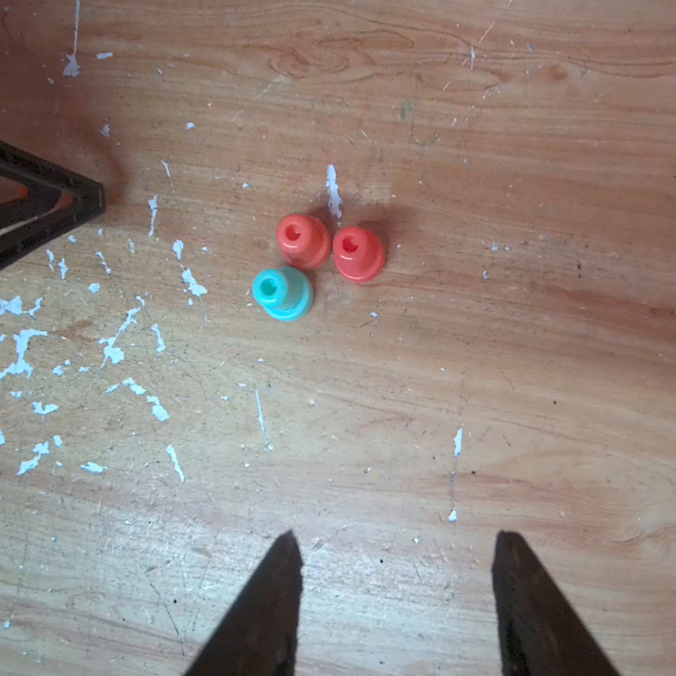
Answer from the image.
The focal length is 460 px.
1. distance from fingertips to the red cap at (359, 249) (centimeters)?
14 cm.
